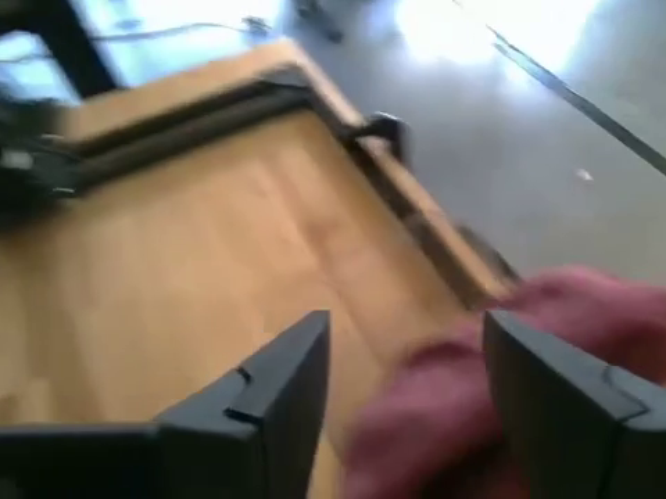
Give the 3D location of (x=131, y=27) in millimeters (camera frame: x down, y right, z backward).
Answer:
(-1211, -1090, -2541)

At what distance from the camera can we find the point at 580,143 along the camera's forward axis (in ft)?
5.384

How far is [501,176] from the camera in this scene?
159.8 cm

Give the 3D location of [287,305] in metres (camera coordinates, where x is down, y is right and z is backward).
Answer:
(0.053, -0.041, -0.432)

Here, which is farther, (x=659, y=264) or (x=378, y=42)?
(x=378, y=42)

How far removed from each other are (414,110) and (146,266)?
1.608 meters

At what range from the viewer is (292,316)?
42.5cm

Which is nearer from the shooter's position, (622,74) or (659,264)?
(659,264)

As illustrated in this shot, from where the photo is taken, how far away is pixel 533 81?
1.888 m

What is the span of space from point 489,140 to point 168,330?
1.572 metres

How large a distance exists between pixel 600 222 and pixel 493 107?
2.230ft

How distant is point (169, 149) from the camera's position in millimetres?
571

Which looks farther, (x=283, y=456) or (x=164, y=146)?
(x=164, y=146)

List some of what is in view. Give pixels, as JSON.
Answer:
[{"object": "hat", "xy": [597, 316]}]

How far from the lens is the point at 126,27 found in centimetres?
254.5

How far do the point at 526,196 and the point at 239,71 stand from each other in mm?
1204

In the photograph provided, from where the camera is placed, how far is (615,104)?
174.2 cm

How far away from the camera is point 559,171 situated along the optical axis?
1.573 m
